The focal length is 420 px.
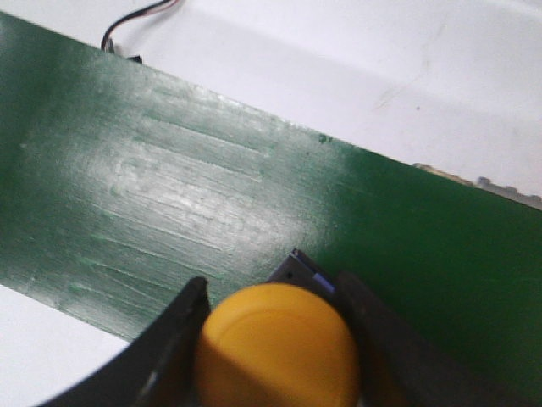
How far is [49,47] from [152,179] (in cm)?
10.3

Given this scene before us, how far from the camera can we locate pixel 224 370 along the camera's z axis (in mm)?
84

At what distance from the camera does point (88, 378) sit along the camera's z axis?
0.070 m

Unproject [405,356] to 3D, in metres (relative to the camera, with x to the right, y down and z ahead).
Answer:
(0.024, 0.028, 0.074)

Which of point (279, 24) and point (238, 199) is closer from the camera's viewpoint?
point (238, 199)

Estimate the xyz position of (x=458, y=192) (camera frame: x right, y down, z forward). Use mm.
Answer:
(100, -1, 220)

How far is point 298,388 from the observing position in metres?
0.081

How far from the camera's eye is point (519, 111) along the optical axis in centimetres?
29.6

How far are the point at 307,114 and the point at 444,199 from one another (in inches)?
4.91

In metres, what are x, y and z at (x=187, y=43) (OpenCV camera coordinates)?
(-0.062, -0.115, 0.322)

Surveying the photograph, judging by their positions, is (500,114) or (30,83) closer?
(30,83)

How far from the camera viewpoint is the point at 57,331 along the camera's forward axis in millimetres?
301

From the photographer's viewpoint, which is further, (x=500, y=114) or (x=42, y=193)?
(x=500, y=114)

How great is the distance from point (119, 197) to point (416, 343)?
194 mm

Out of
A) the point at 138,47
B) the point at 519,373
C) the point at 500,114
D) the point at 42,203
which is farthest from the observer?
the point at 138,47

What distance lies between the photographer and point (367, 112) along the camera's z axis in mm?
305

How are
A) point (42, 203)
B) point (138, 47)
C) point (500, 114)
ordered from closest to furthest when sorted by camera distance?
1. point (42, 203)
2. point (500, 114)
3. point (138, 47)

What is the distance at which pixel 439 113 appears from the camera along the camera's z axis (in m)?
0.300

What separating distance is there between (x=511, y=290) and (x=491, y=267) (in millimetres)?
14

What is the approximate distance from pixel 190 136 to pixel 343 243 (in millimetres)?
104

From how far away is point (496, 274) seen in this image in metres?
0.215

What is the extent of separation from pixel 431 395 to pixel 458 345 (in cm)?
17.4

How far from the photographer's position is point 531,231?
0.215 meters
